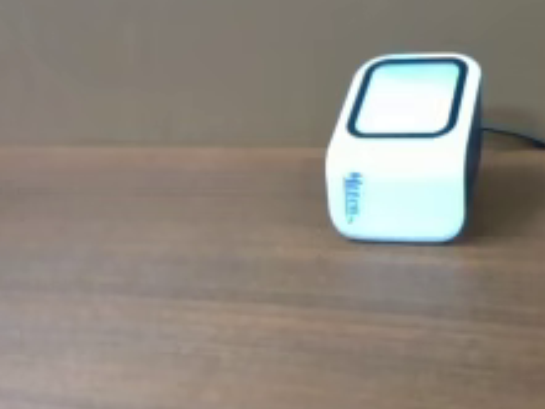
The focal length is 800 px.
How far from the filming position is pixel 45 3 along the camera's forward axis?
742mm

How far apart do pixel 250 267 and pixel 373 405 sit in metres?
0.168

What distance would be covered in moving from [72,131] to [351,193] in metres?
0.374

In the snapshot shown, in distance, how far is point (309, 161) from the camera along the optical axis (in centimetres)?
66.9

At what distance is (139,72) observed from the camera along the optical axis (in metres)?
0.736

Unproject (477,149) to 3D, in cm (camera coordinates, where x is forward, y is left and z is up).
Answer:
(52.8, -13.9, 3.8)

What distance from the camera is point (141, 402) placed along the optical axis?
1.367ft

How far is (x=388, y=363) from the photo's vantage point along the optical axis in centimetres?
40.6

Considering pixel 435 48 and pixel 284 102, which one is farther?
pixel 284 102

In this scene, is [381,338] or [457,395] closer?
[457,395]

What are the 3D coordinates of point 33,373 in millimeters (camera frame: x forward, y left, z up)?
(461, 128, -93)

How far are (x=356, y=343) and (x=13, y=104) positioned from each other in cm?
50.9

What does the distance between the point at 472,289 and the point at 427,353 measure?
0.064 m

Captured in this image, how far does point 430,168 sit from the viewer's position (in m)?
0.487

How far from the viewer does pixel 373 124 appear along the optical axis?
526 mm

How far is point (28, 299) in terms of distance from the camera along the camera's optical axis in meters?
0.541

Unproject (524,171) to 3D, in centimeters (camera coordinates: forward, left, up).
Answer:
(58.4, -19.0, 2.5)

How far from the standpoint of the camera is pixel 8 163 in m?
0.793

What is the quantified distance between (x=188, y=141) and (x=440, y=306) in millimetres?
368

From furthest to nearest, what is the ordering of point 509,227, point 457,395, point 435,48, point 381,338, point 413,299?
point 435,48 → point 509,227 → point 413,299 → point 381,338 → point 457,395

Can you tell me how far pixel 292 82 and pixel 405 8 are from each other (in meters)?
0.119

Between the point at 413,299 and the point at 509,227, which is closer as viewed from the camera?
the point at 413,299

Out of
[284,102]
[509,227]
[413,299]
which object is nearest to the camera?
[413,299]
